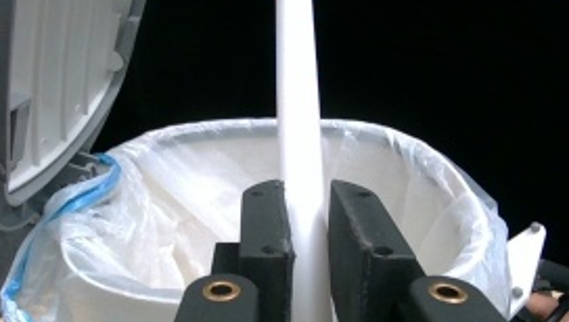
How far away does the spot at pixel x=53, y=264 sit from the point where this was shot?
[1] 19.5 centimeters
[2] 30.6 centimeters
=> [1]
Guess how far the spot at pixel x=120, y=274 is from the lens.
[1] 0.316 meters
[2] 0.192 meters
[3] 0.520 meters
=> [2]
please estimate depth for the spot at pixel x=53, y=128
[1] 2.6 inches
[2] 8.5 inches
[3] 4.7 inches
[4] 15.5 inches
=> [2]
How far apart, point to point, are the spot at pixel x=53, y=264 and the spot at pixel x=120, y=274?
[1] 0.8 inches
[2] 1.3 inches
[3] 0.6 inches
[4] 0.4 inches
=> [2]
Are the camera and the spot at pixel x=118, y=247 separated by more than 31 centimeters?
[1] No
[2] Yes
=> [1]
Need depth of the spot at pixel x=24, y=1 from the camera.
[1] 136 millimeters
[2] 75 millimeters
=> [1]
